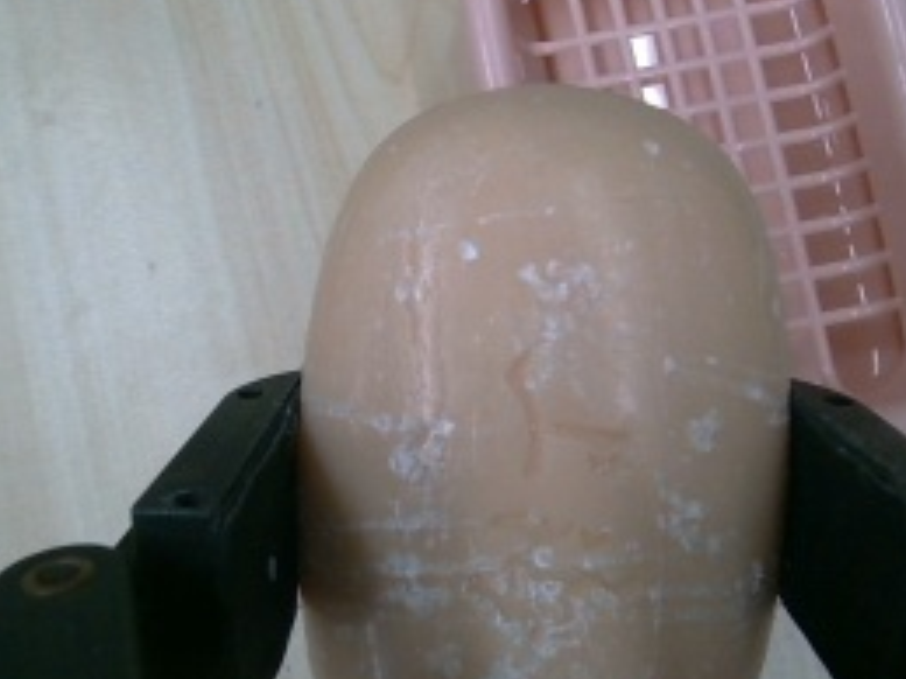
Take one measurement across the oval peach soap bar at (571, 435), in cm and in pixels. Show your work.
Real size ≈ 5.0 cm
Opposite edges: (302, 435), (785, 435)
Size in the image = 785 − 302 = 483 px
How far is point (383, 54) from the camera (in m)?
0.18
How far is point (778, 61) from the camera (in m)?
0.16
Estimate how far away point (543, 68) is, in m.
0.16
